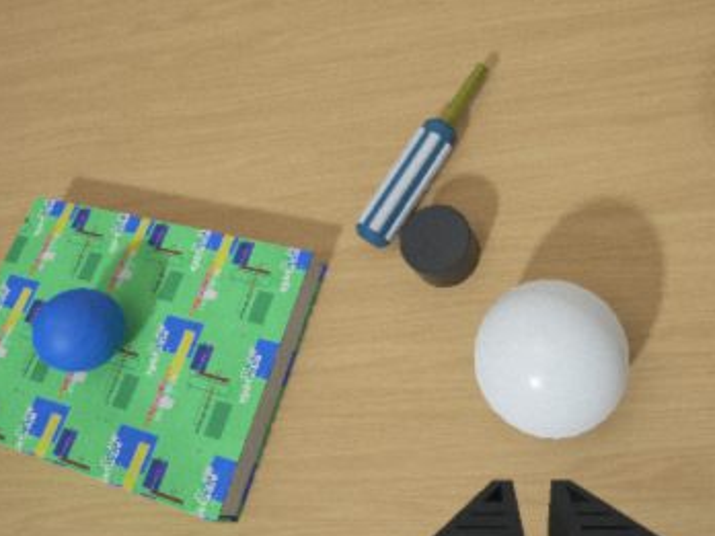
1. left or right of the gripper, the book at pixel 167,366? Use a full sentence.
Relative to the end effector, the book at pixel 167,366 falls on the left.
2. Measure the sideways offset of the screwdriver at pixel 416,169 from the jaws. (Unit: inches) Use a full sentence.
The off-center distance of the screwdriver at pixel 416,169 from the gripper centerline is 1.3 in to the left.
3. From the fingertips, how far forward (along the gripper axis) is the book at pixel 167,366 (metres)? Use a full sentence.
To be level with the book at pixel 167,366, the gripper must still advance 0.189 m.
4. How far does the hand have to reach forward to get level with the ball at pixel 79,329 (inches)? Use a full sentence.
Moving straight along its axis, the tool tip reaches the level of the ball at pixel 79,329 after 6.9 in.
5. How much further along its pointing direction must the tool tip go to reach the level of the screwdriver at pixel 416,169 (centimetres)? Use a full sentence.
The approach-axis offset between the TCP and the screwdriver at pixel 416,169 is 23.1 cm.
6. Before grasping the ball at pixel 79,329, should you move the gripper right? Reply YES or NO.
NO
